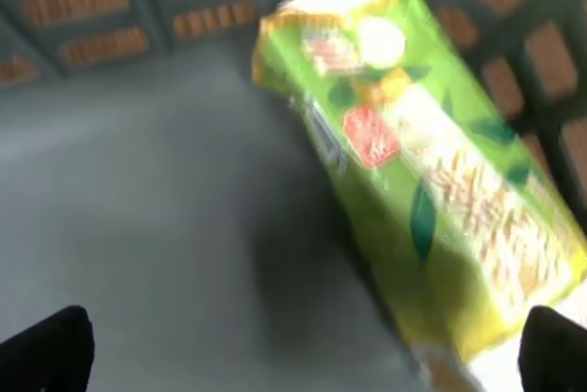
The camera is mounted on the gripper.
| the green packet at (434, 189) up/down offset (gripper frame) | 12 mm up |
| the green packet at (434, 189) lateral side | right |
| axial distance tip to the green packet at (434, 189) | 44 mm |
